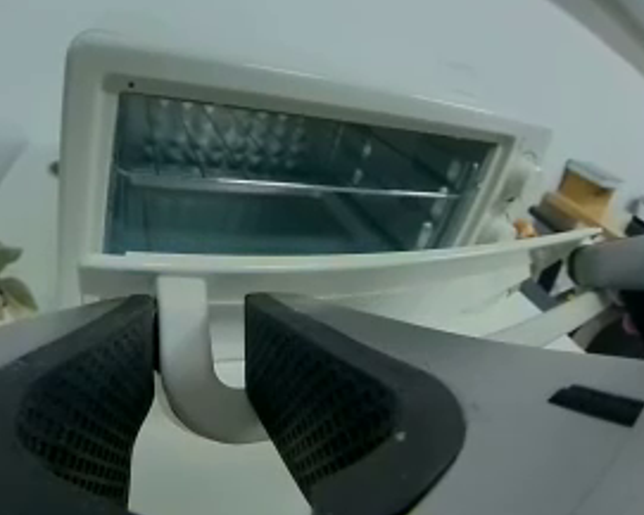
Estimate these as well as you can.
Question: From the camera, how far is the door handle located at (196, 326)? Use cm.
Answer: 11.2 cm

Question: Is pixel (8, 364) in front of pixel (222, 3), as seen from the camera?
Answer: yes

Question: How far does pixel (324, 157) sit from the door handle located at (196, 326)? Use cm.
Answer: 44.8 cm

